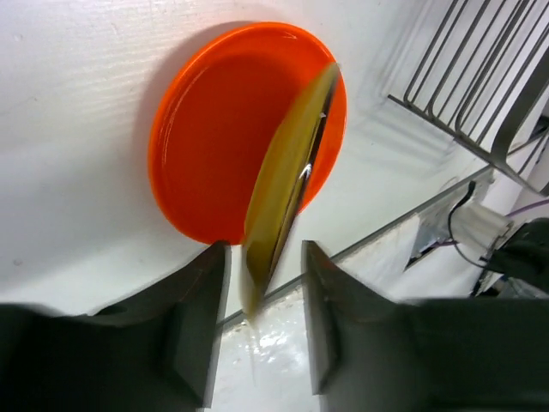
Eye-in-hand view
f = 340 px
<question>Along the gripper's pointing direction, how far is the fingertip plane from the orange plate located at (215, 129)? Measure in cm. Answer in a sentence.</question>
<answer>Moving straight along its axis, the tool tip reaches the level of the orange plate located at (215, 129) after 8.5 cm.</answer>
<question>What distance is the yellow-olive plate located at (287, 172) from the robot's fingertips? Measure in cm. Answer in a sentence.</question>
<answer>The Euclidean distance from the gripper fingertips to the yellow-olive plate located at (287, 172) is 3.5 cm.</answer>
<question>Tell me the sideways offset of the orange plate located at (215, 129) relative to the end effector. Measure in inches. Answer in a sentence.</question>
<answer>Compared with the fingertips, the orange plate located at (215, 129) sits off to the side by 1.2 in left.</answer>
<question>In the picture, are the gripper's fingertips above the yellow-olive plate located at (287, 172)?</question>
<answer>No.</answer>
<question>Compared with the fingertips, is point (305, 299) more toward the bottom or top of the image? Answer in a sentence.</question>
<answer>Point (305, 299) is nearer the bottom of the image than the fingertips.</answer>
